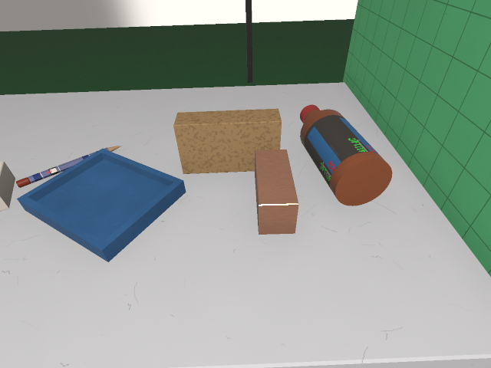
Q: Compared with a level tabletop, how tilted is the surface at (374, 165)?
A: 90 deg.
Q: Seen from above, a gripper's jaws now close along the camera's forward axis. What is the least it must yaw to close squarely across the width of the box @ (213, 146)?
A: 2 deg.
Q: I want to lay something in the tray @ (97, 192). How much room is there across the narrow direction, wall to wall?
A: 10 centimeters.
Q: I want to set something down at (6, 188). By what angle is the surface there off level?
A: 90 deg.
